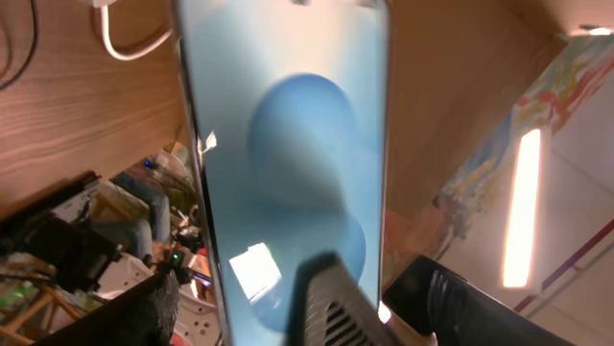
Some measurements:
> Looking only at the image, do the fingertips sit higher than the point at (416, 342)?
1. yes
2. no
1. yes
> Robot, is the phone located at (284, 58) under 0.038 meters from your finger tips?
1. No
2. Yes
1. No
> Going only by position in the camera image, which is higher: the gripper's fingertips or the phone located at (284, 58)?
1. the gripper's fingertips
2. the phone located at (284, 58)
2. the phone located at (284, 58)
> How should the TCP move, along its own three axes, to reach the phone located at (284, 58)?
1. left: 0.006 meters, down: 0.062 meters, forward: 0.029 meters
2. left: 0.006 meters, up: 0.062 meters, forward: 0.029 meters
2. left: 0.006 meters, up: 0.062 meters, forward: 0.029 meters
